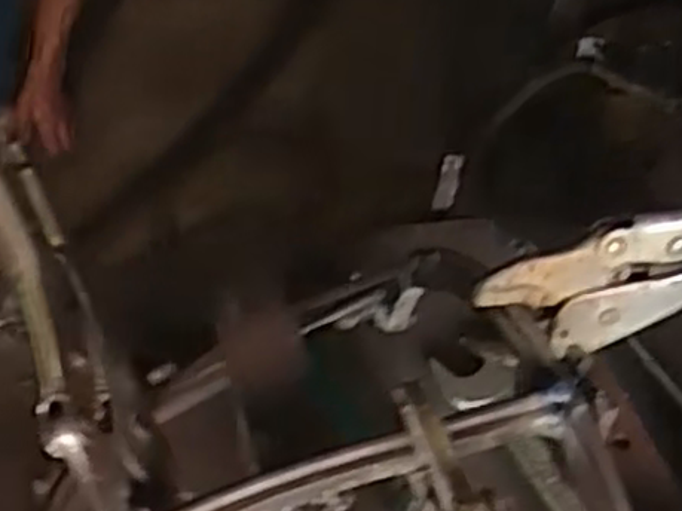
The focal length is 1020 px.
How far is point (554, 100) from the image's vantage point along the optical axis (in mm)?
1632

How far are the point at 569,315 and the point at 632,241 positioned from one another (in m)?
0.03

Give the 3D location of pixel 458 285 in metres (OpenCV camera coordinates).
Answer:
(0.046, 0.012, 0.393)

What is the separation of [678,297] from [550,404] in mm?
75

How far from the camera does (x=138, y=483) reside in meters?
0.32

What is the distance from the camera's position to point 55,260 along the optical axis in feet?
1.16

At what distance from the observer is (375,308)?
0.46 m

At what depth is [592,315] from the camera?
0.36 metres

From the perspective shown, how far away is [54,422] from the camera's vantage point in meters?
0.31

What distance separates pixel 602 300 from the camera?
356mm

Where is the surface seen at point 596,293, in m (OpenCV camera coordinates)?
(0.090, 0.013, 0.355)

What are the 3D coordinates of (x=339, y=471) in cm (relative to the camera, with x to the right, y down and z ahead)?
(0.0, 6.5, 31.2)

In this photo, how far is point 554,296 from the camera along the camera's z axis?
354 millimetres

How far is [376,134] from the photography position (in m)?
1.70
